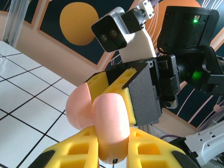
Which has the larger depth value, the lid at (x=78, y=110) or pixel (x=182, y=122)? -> Pixel (x=182, y=122).
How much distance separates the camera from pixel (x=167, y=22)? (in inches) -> 7.7 in.
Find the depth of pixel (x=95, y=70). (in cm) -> 65.9 cm.
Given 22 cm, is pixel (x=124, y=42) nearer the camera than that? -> Yes.
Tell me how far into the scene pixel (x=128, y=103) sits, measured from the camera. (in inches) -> 4.4 in.
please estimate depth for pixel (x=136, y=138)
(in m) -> 0.075 m.
